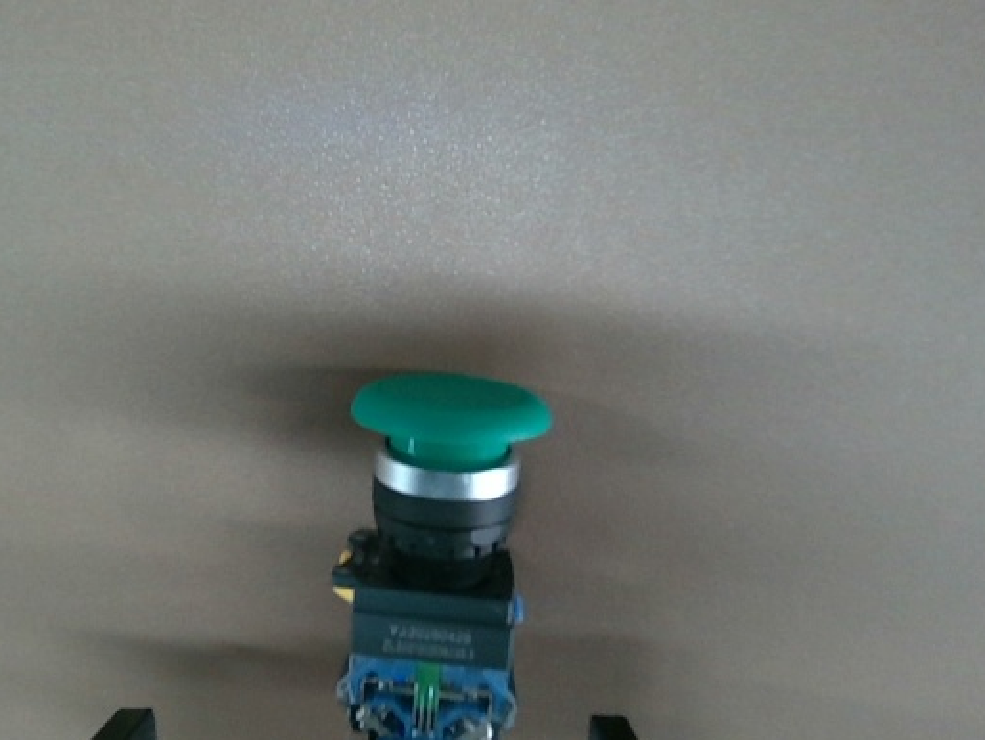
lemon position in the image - Not in view.
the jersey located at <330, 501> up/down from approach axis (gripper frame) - Not in this picture.
